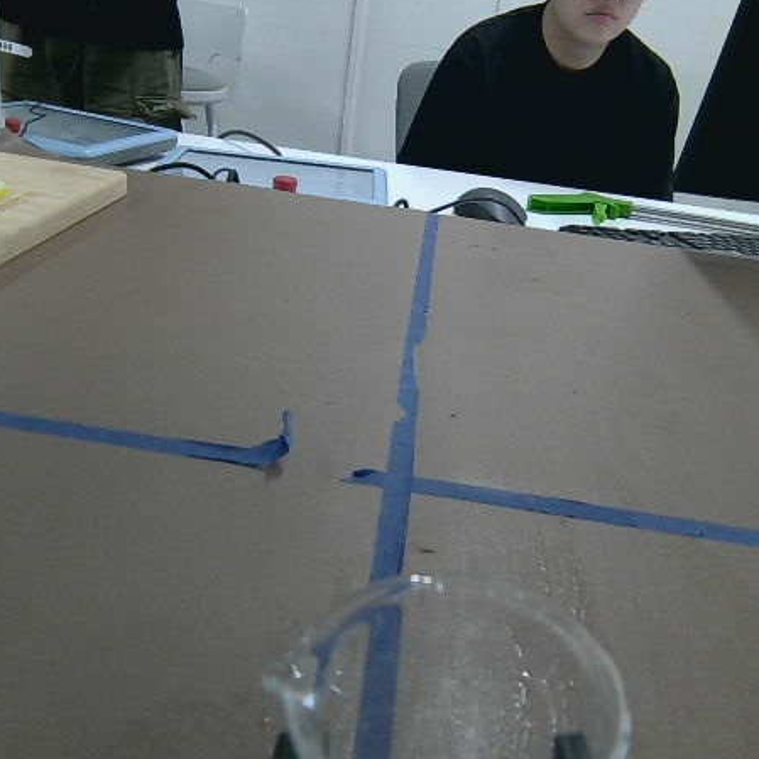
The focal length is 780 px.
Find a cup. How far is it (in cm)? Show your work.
Position in the image: (431, 666)
Opposite edges: (273, 666), (614, 666)
Span in the image = 614 − 273 = 341 px
Real span ≈ 9.8 cm
Distance from the camera = focal length × real span ÷ span in the image = 780 × 9.8 ÷ 341 = 22.4 cm
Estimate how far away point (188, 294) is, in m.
0.436
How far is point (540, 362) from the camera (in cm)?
41.3
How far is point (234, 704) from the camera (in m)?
0.199
